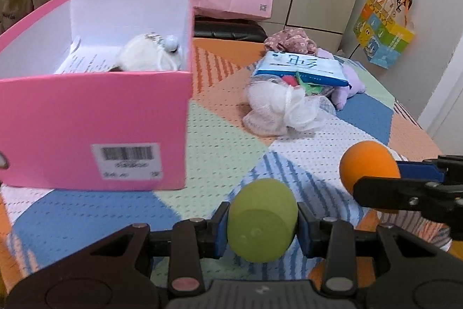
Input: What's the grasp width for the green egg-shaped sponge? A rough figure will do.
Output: 3 cm
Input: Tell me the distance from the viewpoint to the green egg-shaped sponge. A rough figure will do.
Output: 12 cm
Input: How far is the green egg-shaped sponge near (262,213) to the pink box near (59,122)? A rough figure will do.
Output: 14 cm
